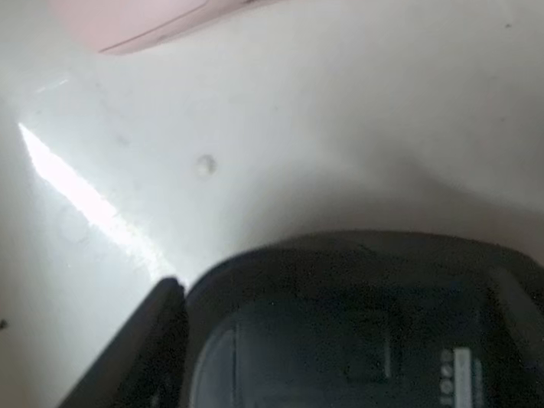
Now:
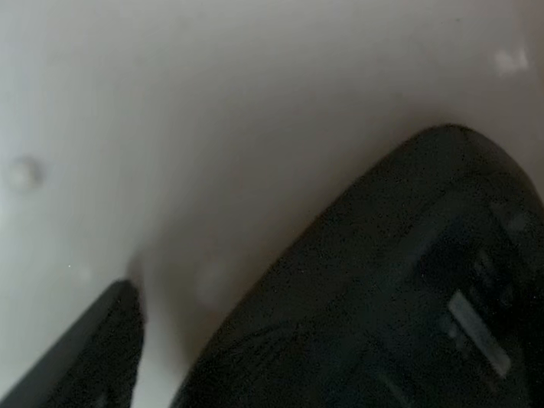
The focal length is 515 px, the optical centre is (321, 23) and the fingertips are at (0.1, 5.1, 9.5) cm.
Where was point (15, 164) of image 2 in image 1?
[201, 159]
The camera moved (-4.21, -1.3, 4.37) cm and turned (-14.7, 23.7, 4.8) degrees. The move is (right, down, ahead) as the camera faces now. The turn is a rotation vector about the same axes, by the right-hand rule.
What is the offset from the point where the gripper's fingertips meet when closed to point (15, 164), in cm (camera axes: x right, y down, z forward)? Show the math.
Match in image 1: (201, 159)
Lens distortion: small
Corrected for the turn = (201, 159) rotated by (14.7, -23.7, -4.8) degrees = (-44, 57)
Shift in y = 57 - 164 = -107 px
Pixels from centre = 57 - 23 = 34 px
Depth = (focal length * move down - pixels from centre * move ahead) / shift = (515 * (-1.3) - 34 * 4.37) / (-107) = (-669.5 - 148.58) / (-107) = -818.08 / (-107) = 7.6 cm
Right of the camera = (x - centre x) * depth / focal length = (15 - 321) * 7.6 / 515 = -4.5 cm
Down from the camera = (y - centre y) * depth / focal length = (164 - 23) * 7.6 / 515 = 2.1 cm
From the fingertips = (right, down, depth) - fingertips = (-4.5, 2.1, 7.6) - (0.1, 5.1, 9.5) = (-4.6, -3.0, -1.9) cm
Would closing now pinch that exact spot? no
